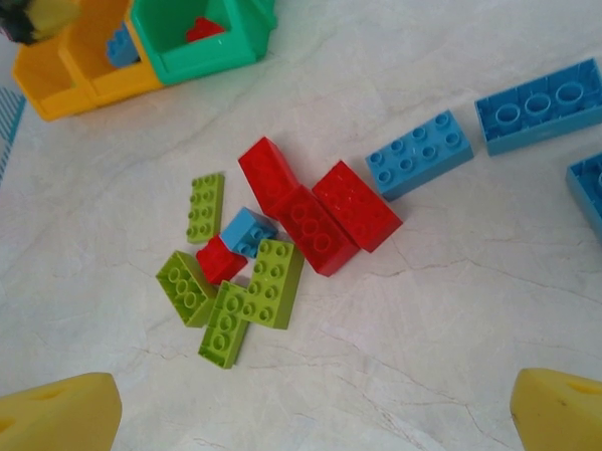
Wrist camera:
If a robot asked for the leftmost of the blue brick seen at 566,100 and the small lime green brick seen at 186,286 picked the blue brick seen at 566,100, did it make a mistake? -> Yes.
Suppose the wrist-camera picture is spun 180 degrees. Of the blue brick seen at 566,100 or the lime green lego seen at 226,328, which ends up closer to the image's top? -> The lime green lego.
If they were exactly equal in size, which would fill more of the frame: the small lime green brick seen at 186,286 or the blue brick seen at 566,100? -> The blue brick.
Cropping steadily from the right border, which object starts losing pixels first: the small lime green brick seen at 186,286 or the blue brick seen at 566,100? -> The blue brick.
Which of the gripper's sides, right or left, faces away from the lime green lego seen at 226,328 from the wrist camera's view? -> Right.
Suppose the image is rotated 180 degrees. Which of the lime green lego seen at 226,328 or the blue brick seen at 566,100 would end up nearer the bottom edge? -> The blue brick.
